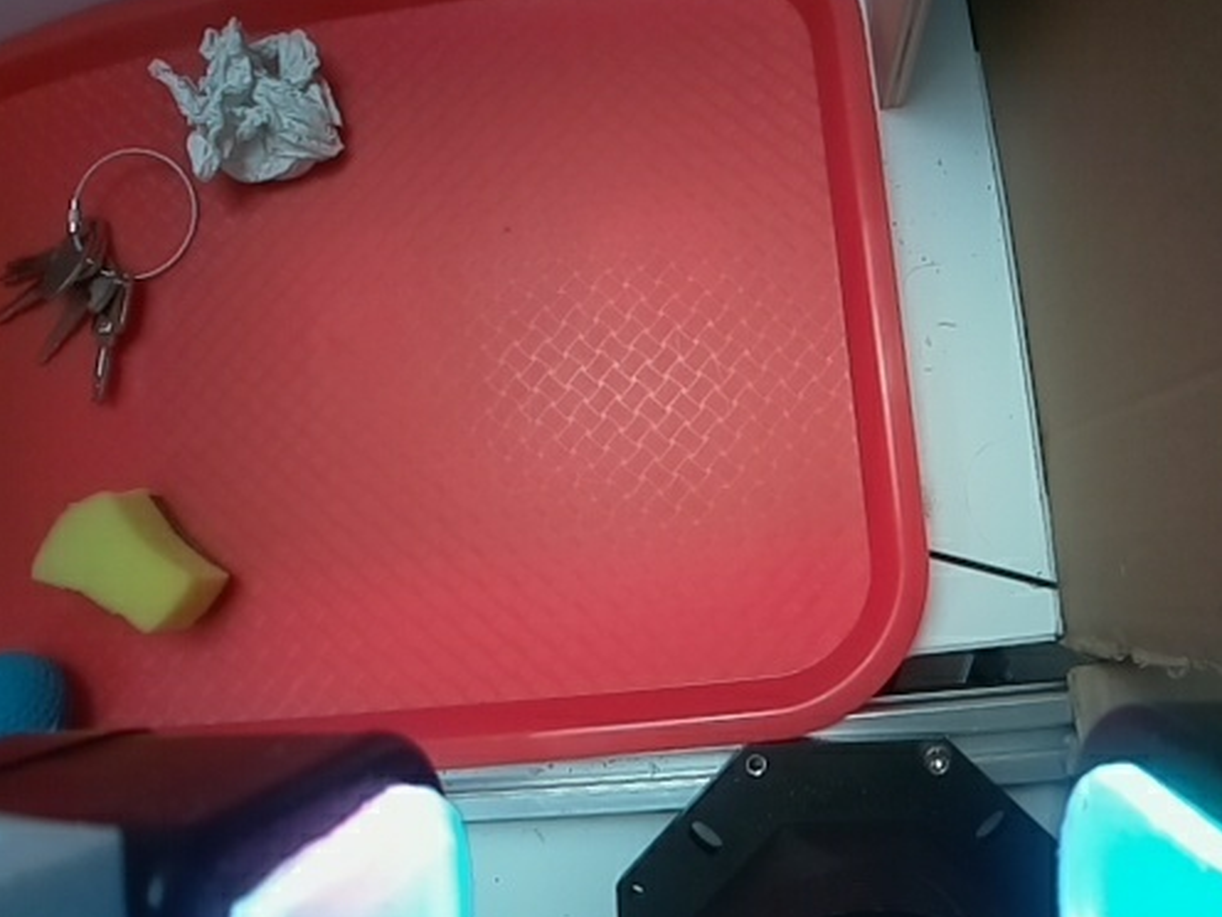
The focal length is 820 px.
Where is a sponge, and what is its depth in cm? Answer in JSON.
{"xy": [129, 558], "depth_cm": 28.3}
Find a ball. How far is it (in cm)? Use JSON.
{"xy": [23, 688], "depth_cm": 29.6}
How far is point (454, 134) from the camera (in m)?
0.325
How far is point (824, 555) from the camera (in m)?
0.310
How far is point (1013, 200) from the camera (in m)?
0.303
